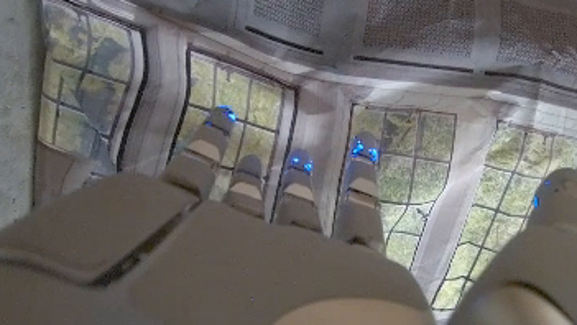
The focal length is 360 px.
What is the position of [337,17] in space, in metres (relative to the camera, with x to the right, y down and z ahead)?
(0.081, -0.215, 0.566)

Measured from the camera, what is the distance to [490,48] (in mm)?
514

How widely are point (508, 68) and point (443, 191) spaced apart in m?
0.205

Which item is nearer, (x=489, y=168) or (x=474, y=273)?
(x=489, y=168)

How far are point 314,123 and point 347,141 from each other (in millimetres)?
59

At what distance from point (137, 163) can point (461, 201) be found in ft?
1.688

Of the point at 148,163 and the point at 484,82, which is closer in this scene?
the point at 484,82

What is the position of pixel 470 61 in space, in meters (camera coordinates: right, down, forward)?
(0.284, -0.145, 0.524)

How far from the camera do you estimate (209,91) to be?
0.574 m

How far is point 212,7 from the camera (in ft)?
1.850

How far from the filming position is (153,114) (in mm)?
590

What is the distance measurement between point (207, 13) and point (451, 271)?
0.566 meters

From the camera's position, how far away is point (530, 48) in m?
0.507

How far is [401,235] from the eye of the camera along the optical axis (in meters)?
0.602

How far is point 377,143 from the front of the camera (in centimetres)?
56.0

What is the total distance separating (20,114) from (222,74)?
32.6cm

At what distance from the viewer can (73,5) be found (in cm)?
55.1

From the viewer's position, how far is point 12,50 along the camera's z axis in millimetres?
590

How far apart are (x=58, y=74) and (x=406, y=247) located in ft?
1.981

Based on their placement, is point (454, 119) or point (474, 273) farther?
point (474, 273)

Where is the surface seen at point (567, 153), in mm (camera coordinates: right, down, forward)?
(452, -13, 531)
